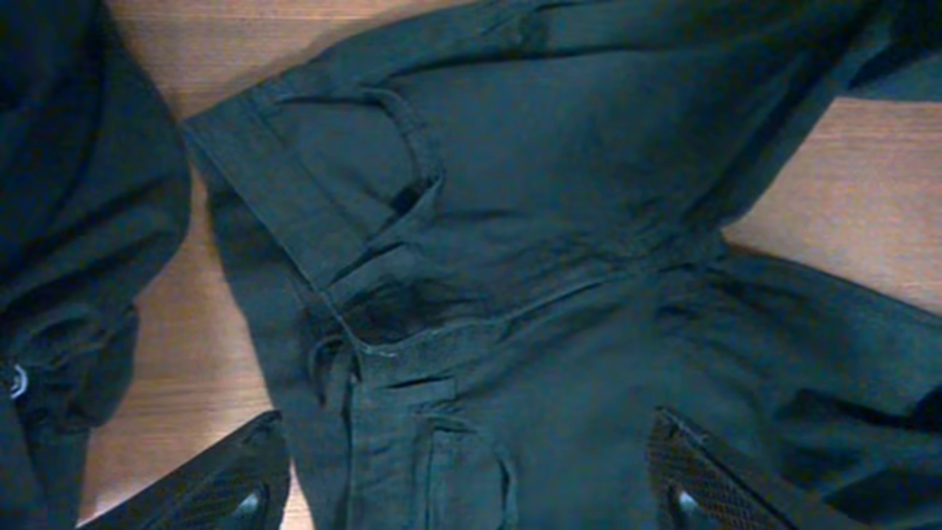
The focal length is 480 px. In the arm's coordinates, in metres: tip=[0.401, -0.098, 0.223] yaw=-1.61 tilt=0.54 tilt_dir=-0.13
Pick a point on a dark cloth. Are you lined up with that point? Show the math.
Dark cloth: pixel (482, 177)
Going straight down, the gripper lands at: (452, 345)
Gap right in the image ≈ 0.019 m
Gap up in the image ≈ 0.115 m
Image right, in the arm's axes = (cos(yaw), sin(yaw)) = (cos(-1.61), sin(-1.61)) = (-0.039, -0.999)
Image up, in the arm's axes = (-sin(yaw), cos(yaw)) = (0.999, -0.039)
Move = gap right × image right + gap up × image up = 0.019 × (-0.039, -0.999) + 0.115 × (0.999, -0.039) = (0.114, -0.023) m
Goal = tip + move = (0.401, -0.098) + (0.114, -0.023) = (0.515, -0.121) m
Length of the move = √(0.114² + (-0.023)²) = 0.116 m
Lined up (within 0.02 m)? 0.116 ≥ 0.02, so no
